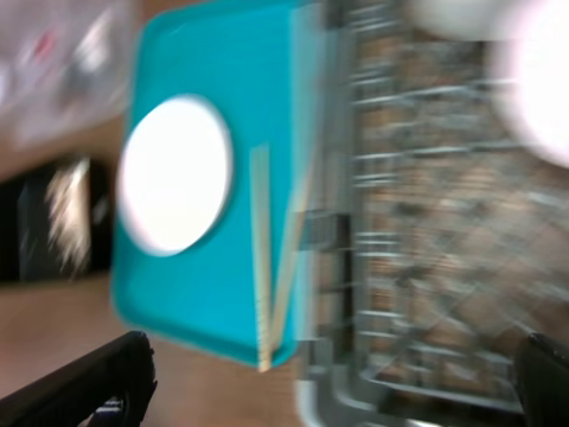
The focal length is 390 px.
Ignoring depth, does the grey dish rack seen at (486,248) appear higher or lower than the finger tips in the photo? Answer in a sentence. The grey dish rack seen at (486,248) is higher in the photo.
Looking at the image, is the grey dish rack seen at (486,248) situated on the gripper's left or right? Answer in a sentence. Relative to the end effector, the grey dish rack falls on the right.
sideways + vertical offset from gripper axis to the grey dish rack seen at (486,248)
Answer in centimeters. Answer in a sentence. The in-plane displacement from the gripper axis to the grey dish rack seen at (486,248) amounts to 12.4 cm right and 8.8 cm down.
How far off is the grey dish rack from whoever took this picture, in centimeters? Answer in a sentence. In this image, the depth of the grey dish rack is roughly 31.7 cm.
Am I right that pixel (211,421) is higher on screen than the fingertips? No.
